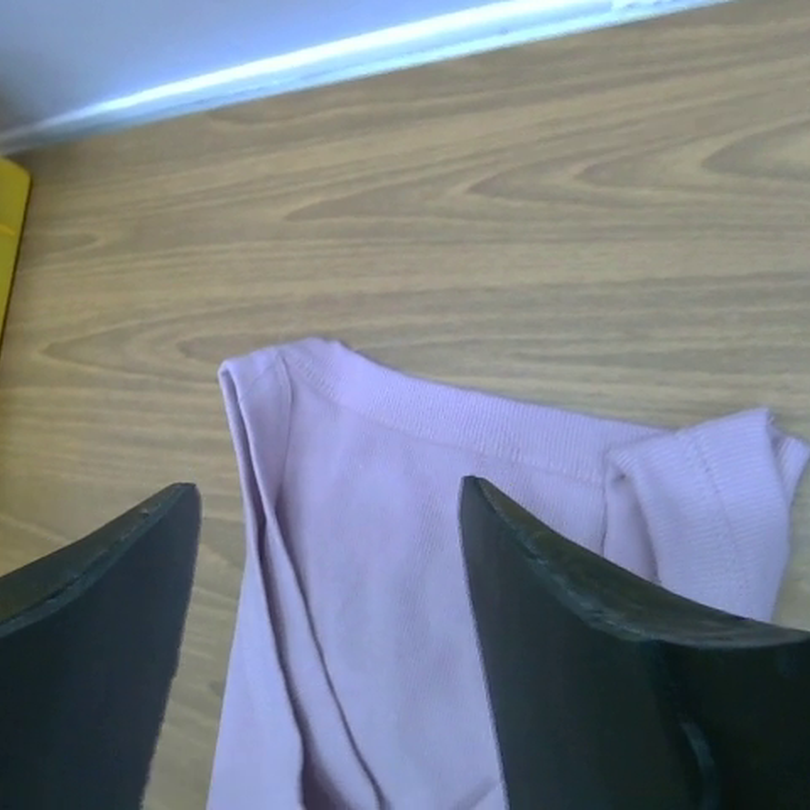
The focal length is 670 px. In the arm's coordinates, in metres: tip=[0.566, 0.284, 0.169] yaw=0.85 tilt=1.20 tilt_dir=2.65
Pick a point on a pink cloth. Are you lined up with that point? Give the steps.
Pink cloth: at (356, 707)
Going straight down, the gripper lands at: (509, 532)
Gap right in the picture: about -0.071 m
Gap up in the picture: about -0.069 m
Picture right, in the arm's axes = (cos(yaw), sin(yaw)) = (cos(0.85), sin(0.85)) = (0.660, 0.751)
Picture up, in the arm's axes = (-sin(yaw), cos(yaw)) = (-0.751, 0.660)
Move = gap right * picture right + gap up * picture up = -0.071 * (0.660, 0.751) + (-0.069) * (-0.751, 0.660) = (0.005, -0.099) m
New position = tip + move = (0.566, 0.284) + (0.005, -0.099) = (0.571, 0.185) m
Distance to move = sqrt(0.005^2 + (-0.099)^2) = 0.099 m
Lined up (within 0.02 m)? 0.099 >= 0.02, so no
